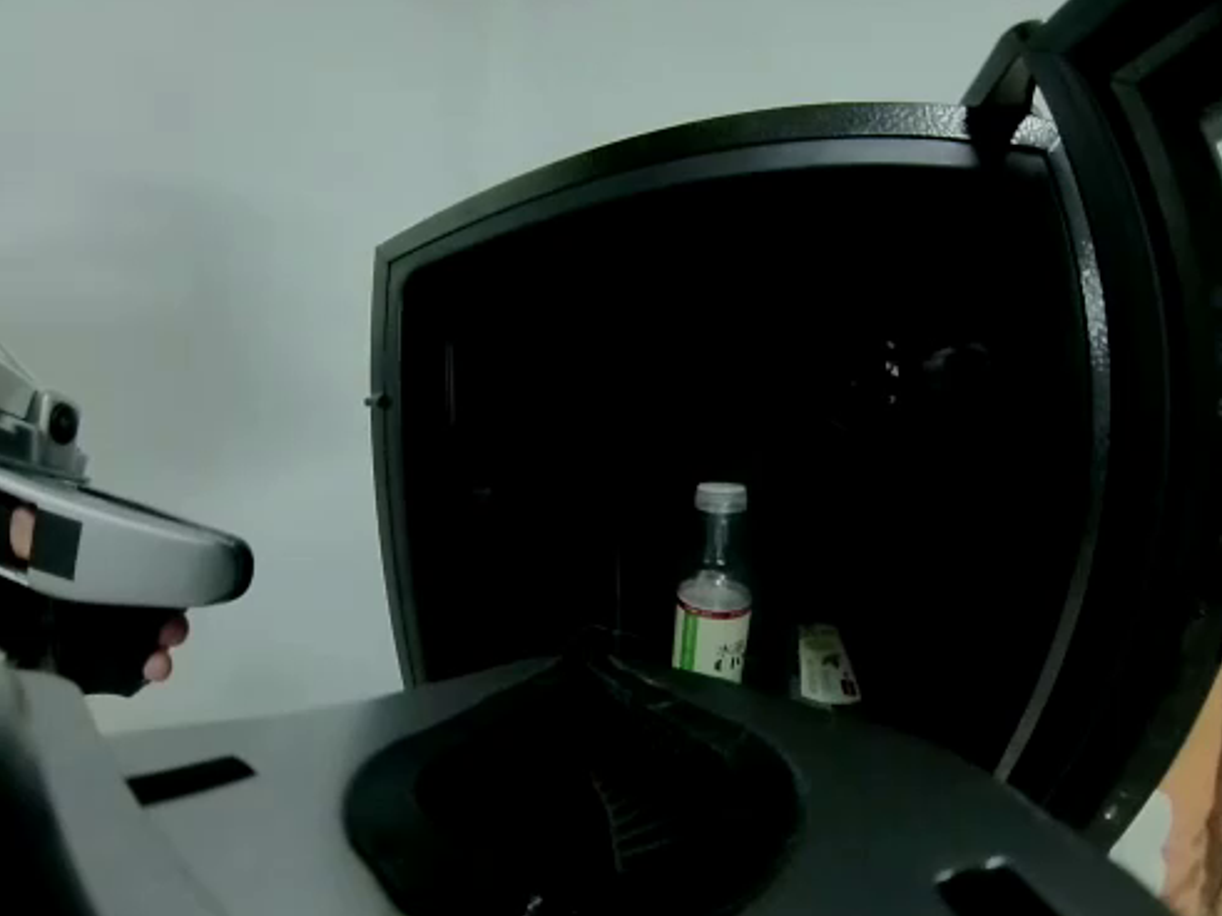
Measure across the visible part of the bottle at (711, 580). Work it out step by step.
True size ≈ 5.0 cm
Opposite edges: (686, 578), (748, 584)
Apparent size = √((748 − 686)² + (584 − 578)²) = 62 px
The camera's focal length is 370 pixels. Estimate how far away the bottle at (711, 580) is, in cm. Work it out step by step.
Distance from the camera = focal length × true size ÷ apparent size = 370 × 5.0 ÷ 62 = 29.8 cm
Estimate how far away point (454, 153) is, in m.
0.55
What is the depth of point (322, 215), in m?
0.43
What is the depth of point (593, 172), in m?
0.14
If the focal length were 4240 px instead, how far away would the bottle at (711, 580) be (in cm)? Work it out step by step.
Distance from the camera = focal length × true size ÷ apparent size = 4240 × 5.0 ÷ 62 = 341.9 cm
